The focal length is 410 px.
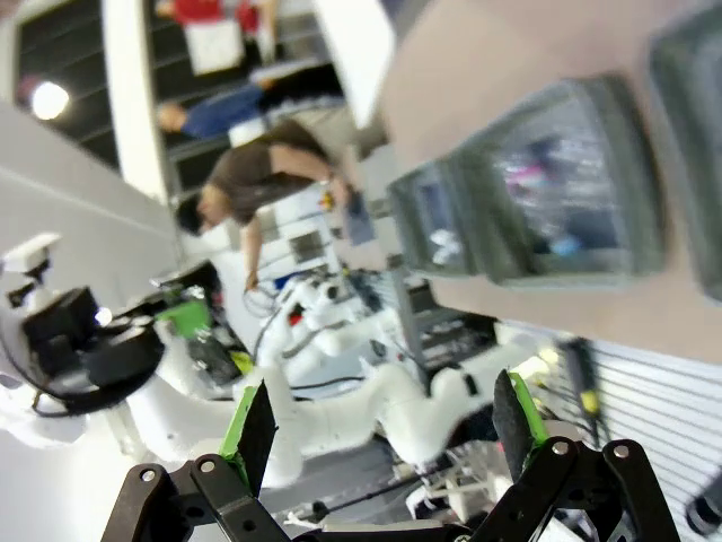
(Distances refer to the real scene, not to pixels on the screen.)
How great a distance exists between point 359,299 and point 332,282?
0.364 m

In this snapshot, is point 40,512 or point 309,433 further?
point 40,512

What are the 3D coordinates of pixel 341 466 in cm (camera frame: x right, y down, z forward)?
(-19.1, 202.0, 421.8)

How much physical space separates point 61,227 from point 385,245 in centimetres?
231.7

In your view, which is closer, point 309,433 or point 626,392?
point 626,392

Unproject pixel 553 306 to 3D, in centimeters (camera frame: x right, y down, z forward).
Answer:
(29.8, 3.8, 58.7)

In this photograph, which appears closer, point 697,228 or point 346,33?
point 697,228

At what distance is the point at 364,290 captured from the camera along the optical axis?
241.0 centimetres

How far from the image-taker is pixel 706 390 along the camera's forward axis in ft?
1.466

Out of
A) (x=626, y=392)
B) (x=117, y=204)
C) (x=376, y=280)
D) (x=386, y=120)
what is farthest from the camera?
(x=117, y=204)

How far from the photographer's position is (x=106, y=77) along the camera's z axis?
192.74 inches

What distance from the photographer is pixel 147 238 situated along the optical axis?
4279 mm

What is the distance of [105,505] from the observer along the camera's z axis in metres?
1.825

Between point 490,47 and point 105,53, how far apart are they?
676.7 centimetres

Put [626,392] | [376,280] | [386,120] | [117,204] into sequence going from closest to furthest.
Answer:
[626,392], [386,120], [376,280], [117,204]

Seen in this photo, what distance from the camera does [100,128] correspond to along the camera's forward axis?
4.937 meters

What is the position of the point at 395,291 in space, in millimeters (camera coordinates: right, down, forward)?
(176, 49, 1982)

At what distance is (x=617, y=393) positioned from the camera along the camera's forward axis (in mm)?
665

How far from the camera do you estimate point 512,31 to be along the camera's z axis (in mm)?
458

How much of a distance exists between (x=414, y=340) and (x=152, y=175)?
16.007ft

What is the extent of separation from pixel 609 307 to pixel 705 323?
0.153m

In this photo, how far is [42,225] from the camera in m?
2.148

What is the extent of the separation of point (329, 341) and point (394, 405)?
1.190 m
